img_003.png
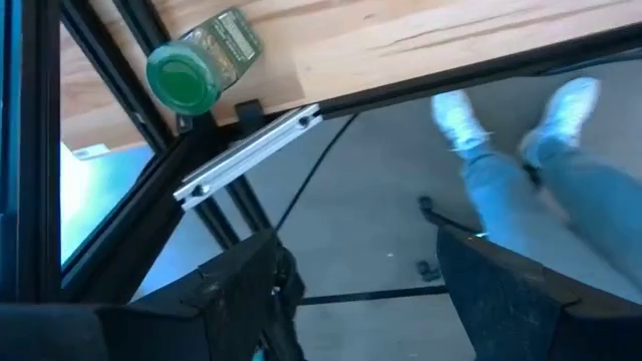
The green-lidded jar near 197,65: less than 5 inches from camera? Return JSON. {"estimate": false}
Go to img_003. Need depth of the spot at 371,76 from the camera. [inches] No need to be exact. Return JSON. {"estimate_in": 12}
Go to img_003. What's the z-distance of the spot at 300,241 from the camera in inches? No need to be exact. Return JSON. {"estimate_in": 64}
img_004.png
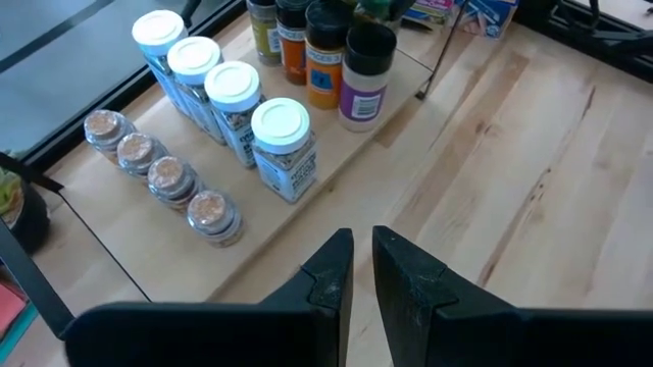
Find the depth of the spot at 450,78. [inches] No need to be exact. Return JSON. {"estimate_in": 19}
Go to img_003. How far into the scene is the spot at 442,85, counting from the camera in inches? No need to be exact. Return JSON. {"estimate_in": 12}
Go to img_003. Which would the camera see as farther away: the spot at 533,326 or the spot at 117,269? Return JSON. {"estimate": "spot at 117,269"}
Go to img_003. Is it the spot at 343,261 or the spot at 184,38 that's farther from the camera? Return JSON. {"estimate": "spot at 343,261"}
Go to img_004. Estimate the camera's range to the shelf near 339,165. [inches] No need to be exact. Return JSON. {"estimate_in": 14}
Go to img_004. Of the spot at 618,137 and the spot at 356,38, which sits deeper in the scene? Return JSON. {"estimate": "spot at 618,137"}
